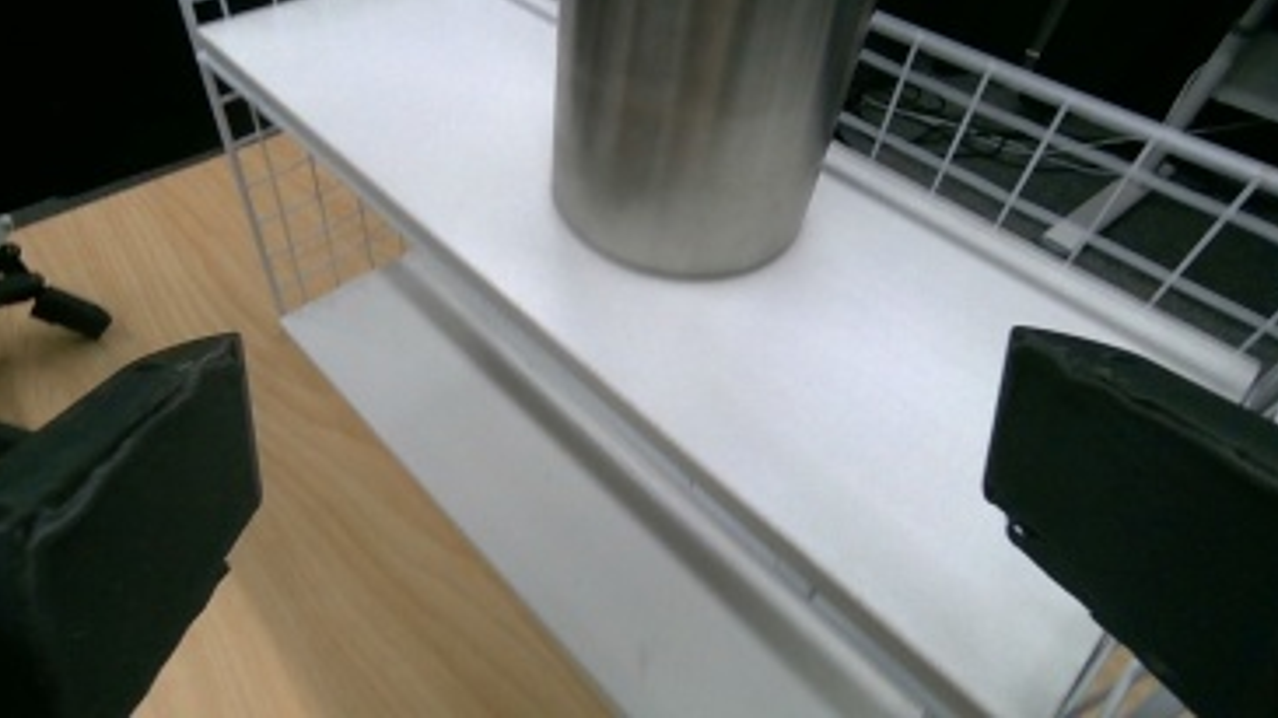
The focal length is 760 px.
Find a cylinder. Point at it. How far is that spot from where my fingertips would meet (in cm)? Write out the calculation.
Where the fingertips would meet: pixel (615, 341), depth ~ 11.2 cm
Cylinder: pixel (709, 50), depth ~ 18.6 cm
Forward = object depth - fingertip depth = 18.6 - 11.2 = 7.4 cm
Right of the fingertips ~ 2.9 cm
Down from the fingertips ~ -6.7 cm
Straight-line distance = sqrt(forward**2 + right**2 + down**2) = sqrt(7.4**2 + 2.9**2 + (-6.7)**2) = 10.4 cm
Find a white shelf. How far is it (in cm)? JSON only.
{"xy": [393, 71], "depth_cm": 31.9}
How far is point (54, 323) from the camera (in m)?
0.47
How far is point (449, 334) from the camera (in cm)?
48.6
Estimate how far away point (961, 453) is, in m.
0.20
